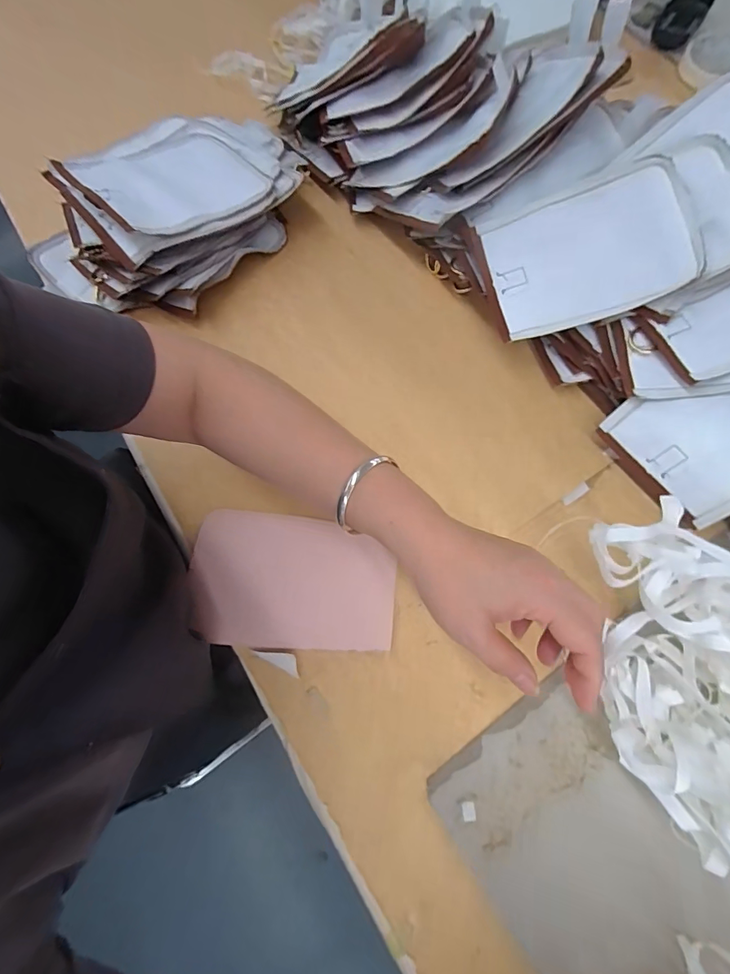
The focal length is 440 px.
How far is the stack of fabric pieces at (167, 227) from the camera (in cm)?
48.9
